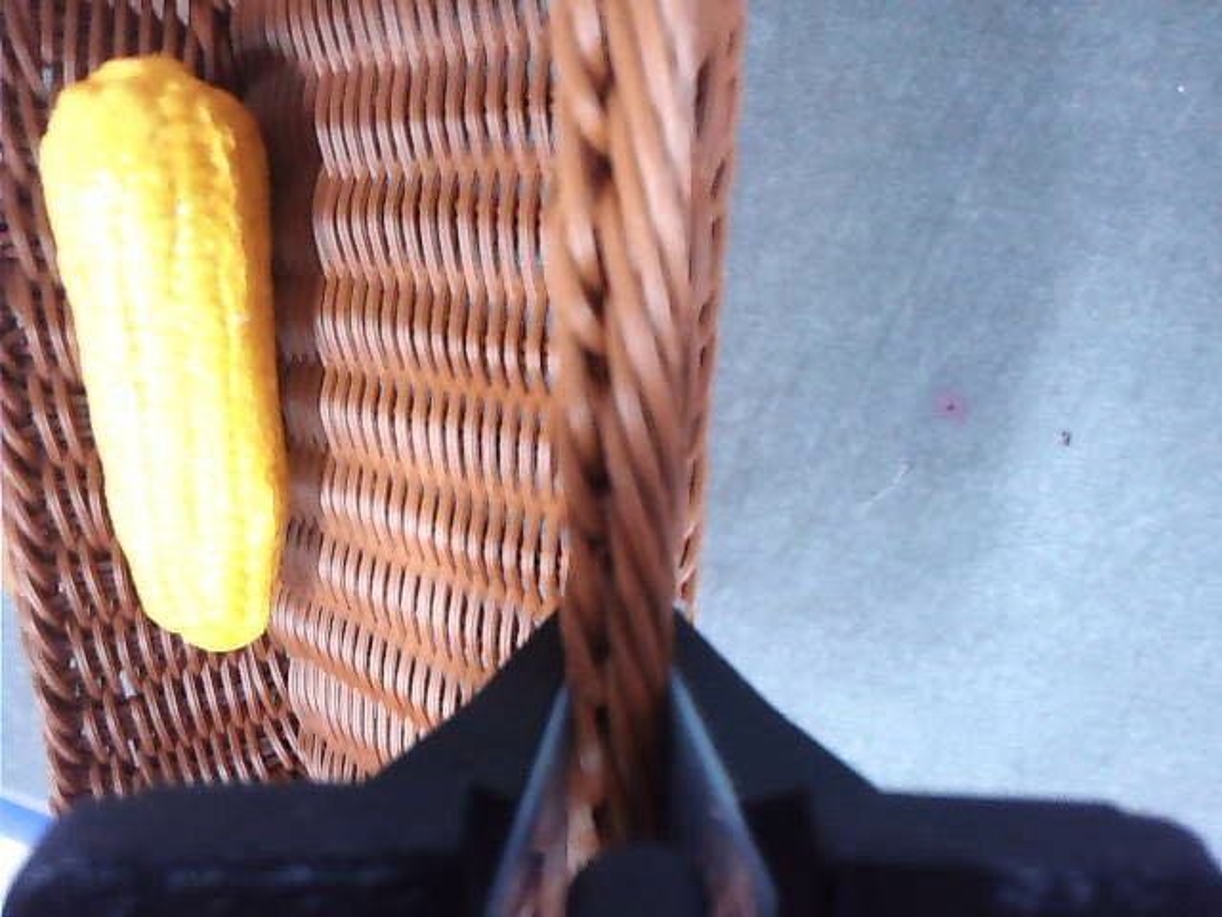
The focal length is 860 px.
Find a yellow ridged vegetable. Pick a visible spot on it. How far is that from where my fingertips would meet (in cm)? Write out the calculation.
Where the fingertips would meet: at (625, 621), depth ≈ 13.4 cm
Yellow ridged vegetable: at (155, 163), depth ≈ 19.2 cm
Ahead = object depth − fingertip depth = 19.2 − 13.4 = 5.8 cm
Right of the fingertips ≈ -10.4 cm
Down from the fingertips ≈ -9.1 cm
Total distance = √(ahead² + right² + down²) = √(5.8² + (-10.4)² + (-9.1)²) = 15.0 cm
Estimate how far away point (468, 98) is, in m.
0.177
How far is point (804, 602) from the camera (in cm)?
31.6
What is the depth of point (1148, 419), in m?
0.286
